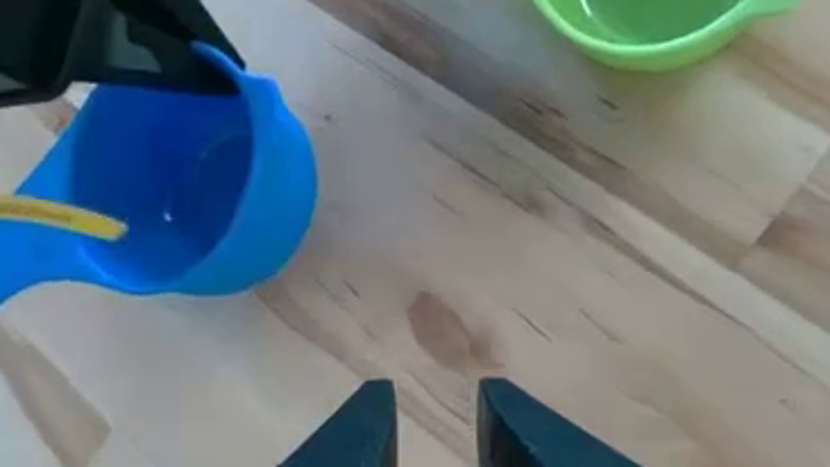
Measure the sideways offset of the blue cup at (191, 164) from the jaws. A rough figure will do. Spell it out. seventy-five millimetres to the left
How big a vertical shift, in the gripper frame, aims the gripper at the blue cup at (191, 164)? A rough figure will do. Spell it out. four millimetres up
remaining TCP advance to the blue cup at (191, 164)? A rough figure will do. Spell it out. one hundred sixty-one millimetres
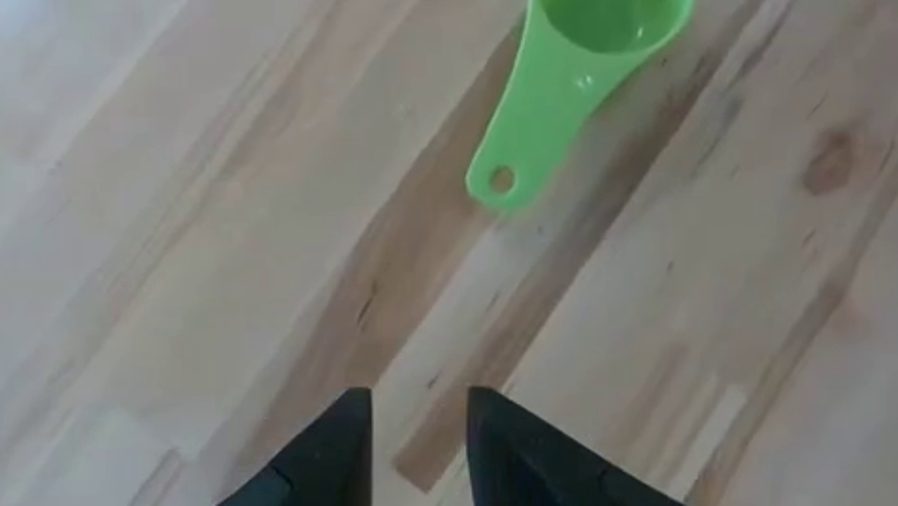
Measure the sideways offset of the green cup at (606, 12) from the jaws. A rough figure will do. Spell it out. ninety-eight millimetres to the right
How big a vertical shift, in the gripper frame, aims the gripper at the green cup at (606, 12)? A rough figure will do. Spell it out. eighty-nine millimetres up
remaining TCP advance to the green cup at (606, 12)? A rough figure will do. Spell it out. two hundred fourteen millimetres
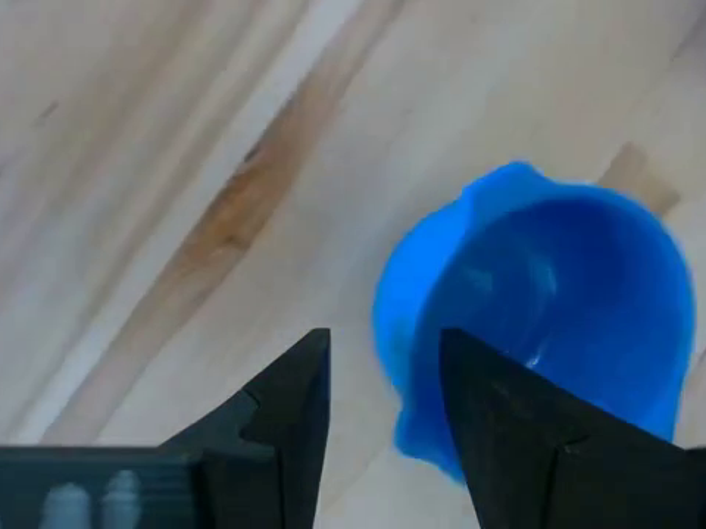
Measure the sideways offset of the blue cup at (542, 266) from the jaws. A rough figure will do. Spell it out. forty-seven millimetres to the right
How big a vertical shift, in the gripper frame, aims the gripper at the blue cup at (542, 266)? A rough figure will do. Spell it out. eight millimetres up
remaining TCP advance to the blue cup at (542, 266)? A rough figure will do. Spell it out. thirty-four millimetres
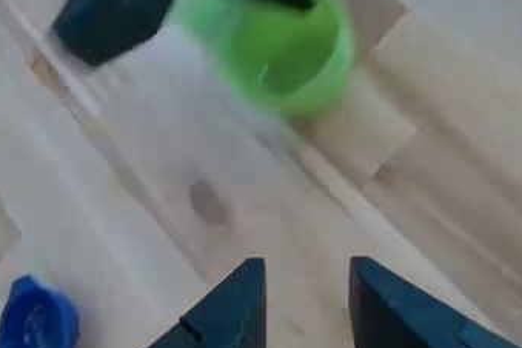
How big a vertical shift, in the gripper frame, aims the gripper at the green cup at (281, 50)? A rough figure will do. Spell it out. thirty-three millimetres up
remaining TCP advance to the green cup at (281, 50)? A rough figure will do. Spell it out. one hundred eighty-seven millimetres
